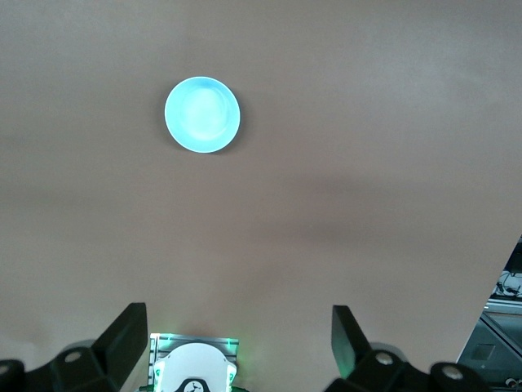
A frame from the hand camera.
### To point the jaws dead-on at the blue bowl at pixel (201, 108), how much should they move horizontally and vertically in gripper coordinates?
3.6 inches to the left and 6.6 inches up

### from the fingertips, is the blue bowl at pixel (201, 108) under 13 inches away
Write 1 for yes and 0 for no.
0

